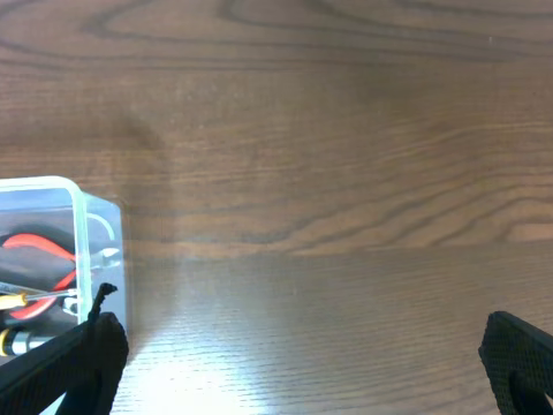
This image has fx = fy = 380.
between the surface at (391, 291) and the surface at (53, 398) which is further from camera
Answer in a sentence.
Of the surface at (391, 291) and the surface at (53, 398), the camera is farther from the surface at (391, 291).
